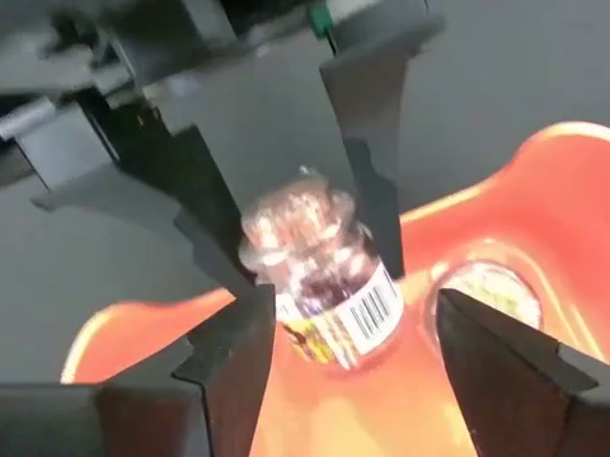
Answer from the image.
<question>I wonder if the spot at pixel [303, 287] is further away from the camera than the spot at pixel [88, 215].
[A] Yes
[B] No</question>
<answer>[B] No</answer>
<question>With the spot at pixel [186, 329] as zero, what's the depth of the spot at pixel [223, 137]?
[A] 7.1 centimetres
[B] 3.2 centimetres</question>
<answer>[A] 7.1 centimetres</answer>
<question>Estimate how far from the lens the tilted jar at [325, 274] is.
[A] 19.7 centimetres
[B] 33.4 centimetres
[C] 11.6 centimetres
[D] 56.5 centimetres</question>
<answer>[C] 11.6 centimetres</answer>
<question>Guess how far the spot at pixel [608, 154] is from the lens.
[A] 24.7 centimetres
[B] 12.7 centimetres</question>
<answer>[B] 12.7 centimetres</answer>
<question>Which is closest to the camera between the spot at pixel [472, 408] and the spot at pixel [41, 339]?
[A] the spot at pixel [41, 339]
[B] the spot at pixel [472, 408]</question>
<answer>[B] the spot at pixel [472, 408]</answer>
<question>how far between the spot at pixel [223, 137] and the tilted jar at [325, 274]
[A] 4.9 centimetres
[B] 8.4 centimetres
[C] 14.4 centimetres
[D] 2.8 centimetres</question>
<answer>[C] 14.4 centimetres</answer>
